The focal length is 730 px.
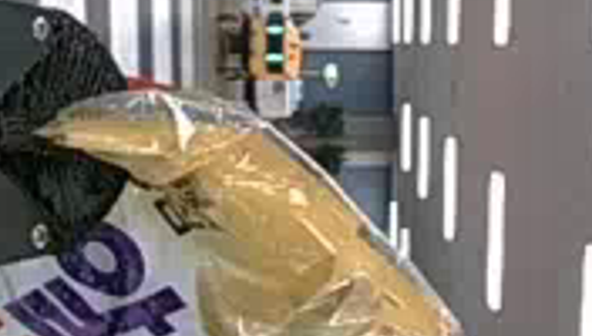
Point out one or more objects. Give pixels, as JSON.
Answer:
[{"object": "snack bag", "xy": [280, 250]}]

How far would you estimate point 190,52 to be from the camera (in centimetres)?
591.1

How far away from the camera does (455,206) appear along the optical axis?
828.2 centimetres

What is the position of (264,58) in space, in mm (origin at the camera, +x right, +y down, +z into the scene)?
(-285, -1039, 6910)

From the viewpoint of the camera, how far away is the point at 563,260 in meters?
4.691

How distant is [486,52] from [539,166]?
1978 mm

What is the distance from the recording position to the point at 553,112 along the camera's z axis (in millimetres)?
4878

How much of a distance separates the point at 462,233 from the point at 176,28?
403.2 centimetres

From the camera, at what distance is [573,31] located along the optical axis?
4459 millimetres

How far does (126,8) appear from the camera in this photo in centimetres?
409.4

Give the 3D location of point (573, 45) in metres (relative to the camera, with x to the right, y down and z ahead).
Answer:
(1.763, -0.779, 4.461)

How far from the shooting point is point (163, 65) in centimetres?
504.1

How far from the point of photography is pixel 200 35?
20.603ft
